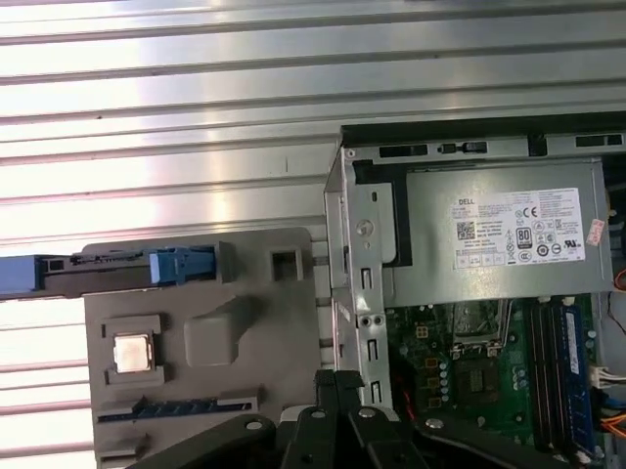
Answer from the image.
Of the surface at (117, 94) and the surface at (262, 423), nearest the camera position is the surface at (262, 423).
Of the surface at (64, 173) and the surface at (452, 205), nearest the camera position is the surface at (452, 205).
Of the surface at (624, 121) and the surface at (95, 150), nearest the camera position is the surface at (624, 121).
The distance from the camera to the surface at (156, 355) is 360 mm.
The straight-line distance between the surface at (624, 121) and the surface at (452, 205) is 105 mm.
